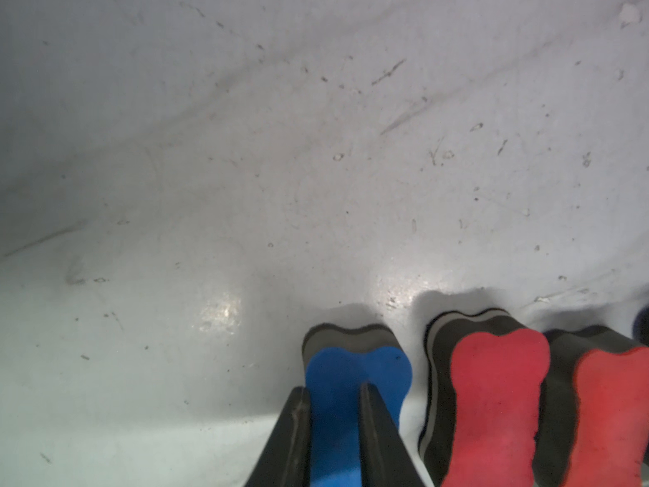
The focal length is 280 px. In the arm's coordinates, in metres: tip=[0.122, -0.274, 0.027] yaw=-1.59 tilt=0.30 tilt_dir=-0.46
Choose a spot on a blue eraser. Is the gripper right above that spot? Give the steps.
Blue eraser: at (349, 367)
Where the gripper would land: (327, 396)
Gap right in the picture ≈ 0.007 m
Gap up in the picture ≈ 0.015 m
Picture right, in the arm's axes = (cos(yaw), sin(yaw)) = (cos(-1.59), sin(-1.59)) = (-0.019, -1.000)
Picture up, in the arm's axes = (-sin(yaw), cos(yaw)) = (1.000, -0.019)
Move = gap right * picture right + gap up * picture up = 0.007 * (-0.019, -1.000) + 0.015 * (1.000, -0.019) = (0.015, -0.007) m
Goal = tip + move = (0.122, -0.274) + (0.015, -0.007) = (0.137, -0.281) m
Distance to move = sqrt(0.015^2 + (-0.007)^2) = 0.017 m
Lined up (within 0.02 m)? 0.017 < 0.02, so yes
